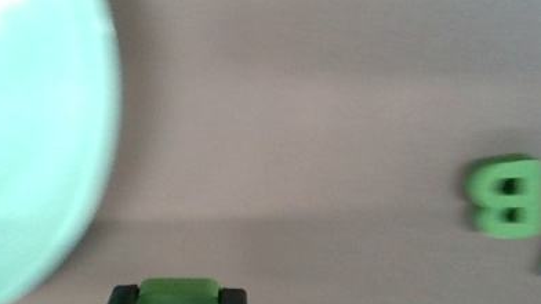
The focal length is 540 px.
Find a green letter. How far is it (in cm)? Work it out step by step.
Pixel: (505, 185)
Opposite edges: (506, 156), (506, 238)
Apparent size = 238 - 156 = 82 px
Physical size ≈ 3.2 cm
Depth = focal length × physical size / apparent size = 540 × 3.2 / 82 = 21.1 cm
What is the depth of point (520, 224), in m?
0.203
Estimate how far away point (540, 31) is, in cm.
19.2
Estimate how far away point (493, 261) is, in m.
0.216
